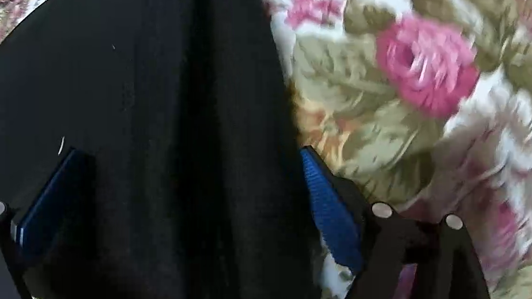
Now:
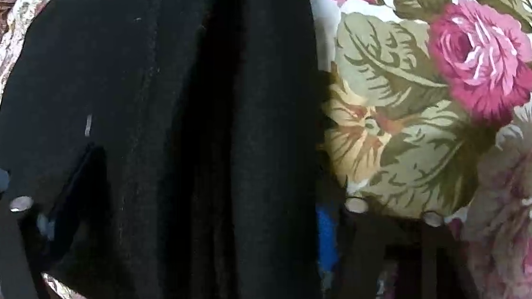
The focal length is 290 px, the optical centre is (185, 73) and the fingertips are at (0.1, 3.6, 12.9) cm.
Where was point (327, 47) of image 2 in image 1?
[285, 65]
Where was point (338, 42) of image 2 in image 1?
[294, 61]
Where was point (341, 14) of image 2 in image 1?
[296, 37]
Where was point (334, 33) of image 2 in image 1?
[290, 53]
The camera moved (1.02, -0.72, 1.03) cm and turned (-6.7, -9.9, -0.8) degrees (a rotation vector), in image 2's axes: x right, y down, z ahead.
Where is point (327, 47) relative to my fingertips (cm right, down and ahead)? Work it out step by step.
In image 1: (285, 65)
Lens distortion: too large to triangulate
Depth by eye: about 11.5 cm
Right of the camera: about 6.1 cm
Down from the camera: about -1.1 cm
Offset = (right, down, depth) - fingertips = (6.1, -1.1, 11.5) - (0.1, 3.6, 12.9) = (6.0, -4.7, -1.4) cm
Is that point where the fingertips would close? no
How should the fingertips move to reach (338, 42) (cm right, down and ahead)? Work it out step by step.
In image 1: (294, 61)
Lens distortion: too large to triangulate
Depth by eye: about 11.2 cm
Right of the camera: about 6.6 cm
Down from the camera: about -1.3 cm
Offset = (right, down, depth) - fingertips = (6.6, -1.3, 11.2) - (0.1, 3.6, 12.9) = (6.5, -4.9, -1.7) cm
Is that point where the fingertips would close? no
